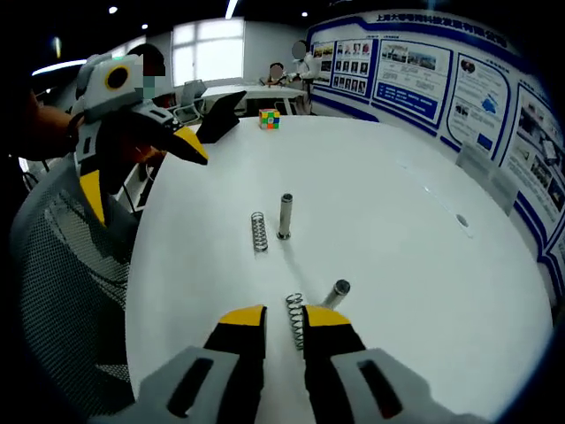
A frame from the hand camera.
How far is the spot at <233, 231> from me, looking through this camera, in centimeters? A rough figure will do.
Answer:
Its depth is about 22 centimeters.
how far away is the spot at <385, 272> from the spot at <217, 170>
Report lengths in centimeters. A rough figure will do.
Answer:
I'd say 32 centimeters.
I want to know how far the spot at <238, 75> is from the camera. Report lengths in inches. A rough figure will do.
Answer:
Somewhere near 133 inches.
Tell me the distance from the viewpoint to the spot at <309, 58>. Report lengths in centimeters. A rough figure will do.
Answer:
182 centimeters.
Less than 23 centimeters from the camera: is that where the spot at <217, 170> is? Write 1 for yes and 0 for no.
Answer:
0
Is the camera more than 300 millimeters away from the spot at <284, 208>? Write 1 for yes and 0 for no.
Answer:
0
